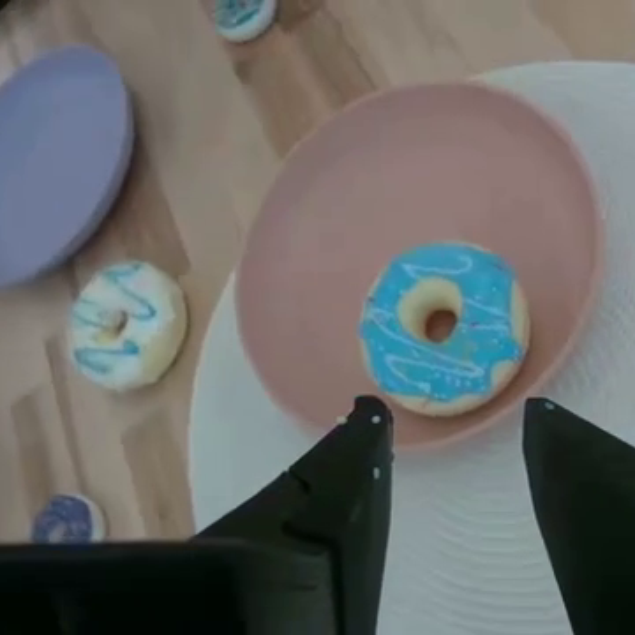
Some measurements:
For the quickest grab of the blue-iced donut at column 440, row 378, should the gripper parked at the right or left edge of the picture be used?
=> right
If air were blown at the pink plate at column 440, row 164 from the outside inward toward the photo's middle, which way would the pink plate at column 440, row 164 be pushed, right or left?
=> left
